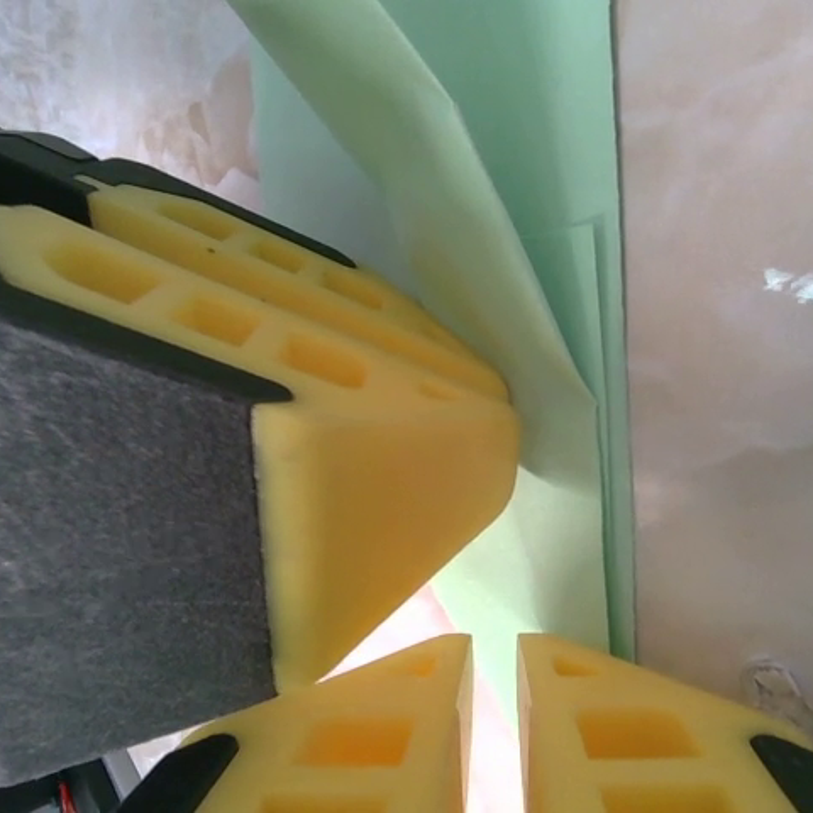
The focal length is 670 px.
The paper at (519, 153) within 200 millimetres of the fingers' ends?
yes
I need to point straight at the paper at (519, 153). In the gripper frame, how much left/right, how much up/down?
right by 3 millimetres, up by 65 millimetres
